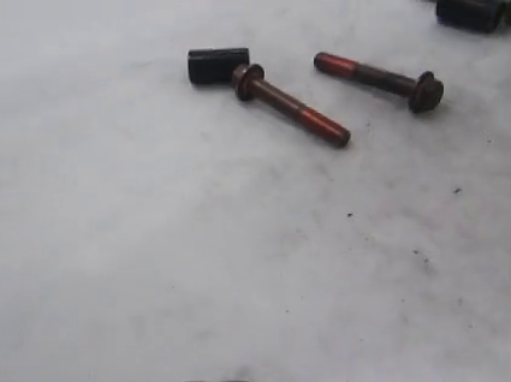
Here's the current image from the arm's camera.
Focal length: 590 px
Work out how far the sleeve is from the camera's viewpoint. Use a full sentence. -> The sleeve has a depth from the camera of 32.8 cm.
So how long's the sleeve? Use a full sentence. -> The longest side of the sleeve is approximately 2.8 cm.
